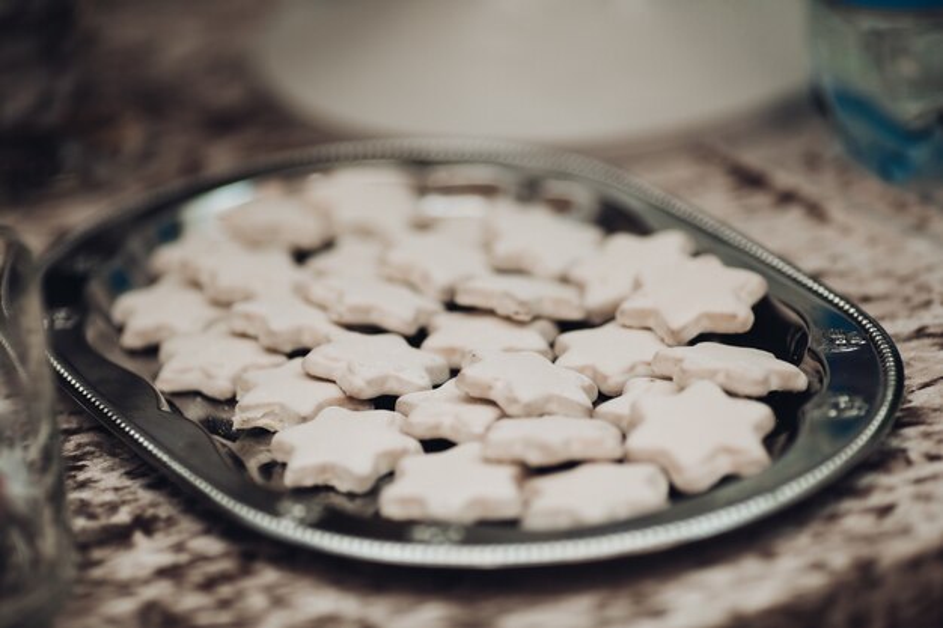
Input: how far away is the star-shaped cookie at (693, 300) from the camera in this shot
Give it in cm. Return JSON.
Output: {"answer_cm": 71.0}
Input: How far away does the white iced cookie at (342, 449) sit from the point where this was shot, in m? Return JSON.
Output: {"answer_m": 0.640}
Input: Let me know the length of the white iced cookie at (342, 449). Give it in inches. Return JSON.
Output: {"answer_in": 1.9}
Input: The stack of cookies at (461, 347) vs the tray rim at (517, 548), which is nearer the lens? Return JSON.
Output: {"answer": "tray rim"}
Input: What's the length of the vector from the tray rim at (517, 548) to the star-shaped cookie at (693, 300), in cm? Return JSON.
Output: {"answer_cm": 15.9}
